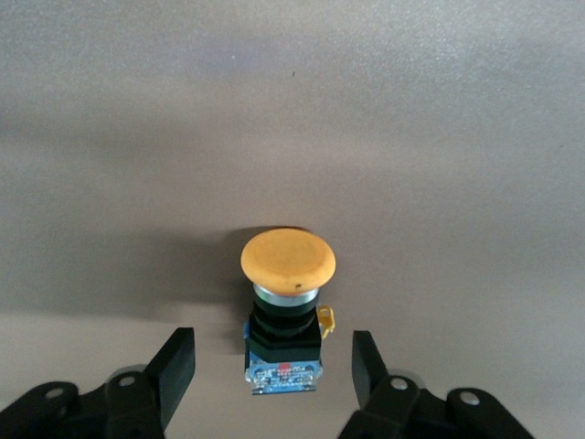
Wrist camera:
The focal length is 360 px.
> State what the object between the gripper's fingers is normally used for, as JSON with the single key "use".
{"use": "pressing by hand to switch or control an electrical circuit or machine"}
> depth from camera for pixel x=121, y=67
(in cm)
12.2
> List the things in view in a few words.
Yellow-orange push button, two black gripper fingers, plain grey surface
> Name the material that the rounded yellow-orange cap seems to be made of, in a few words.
Plastic
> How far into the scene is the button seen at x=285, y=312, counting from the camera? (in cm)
14.1
